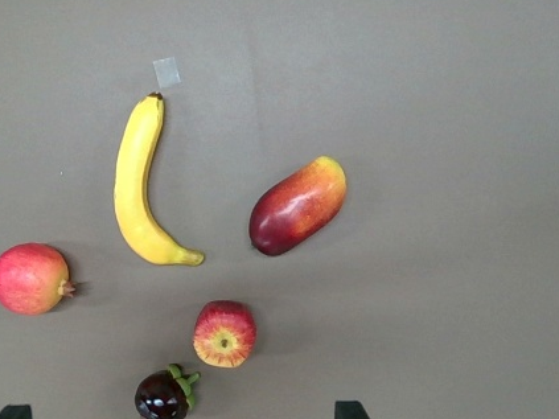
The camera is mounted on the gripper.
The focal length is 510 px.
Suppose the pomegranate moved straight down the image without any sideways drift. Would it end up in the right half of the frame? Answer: no
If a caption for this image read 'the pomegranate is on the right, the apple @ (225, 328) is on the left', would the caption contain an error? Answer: yes
